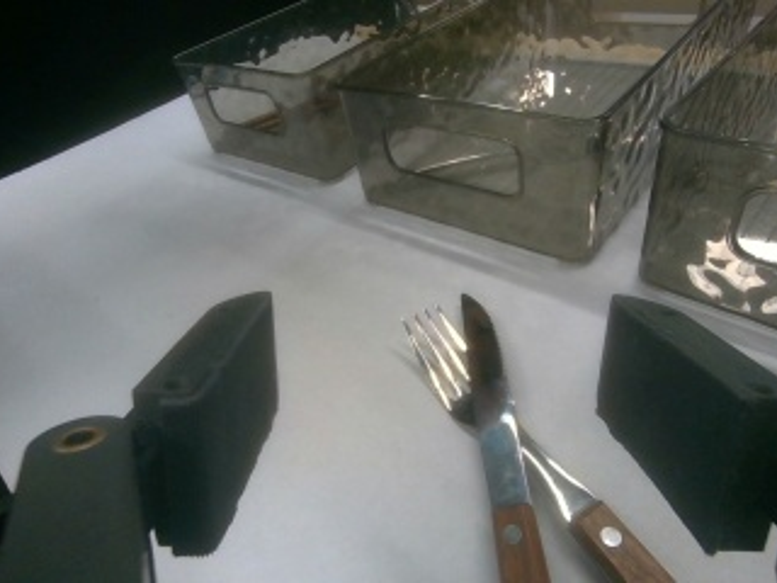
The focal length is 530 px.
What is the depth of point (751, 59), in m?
0.26
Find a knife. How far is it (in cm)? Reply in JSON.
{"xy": [518, 538], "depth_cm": 15.8}
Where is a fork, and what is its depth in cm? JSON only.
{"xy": [603, 535], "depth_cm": 15.3}
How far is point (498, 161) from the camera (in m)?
0.33
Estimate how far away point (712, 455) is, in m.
0.07
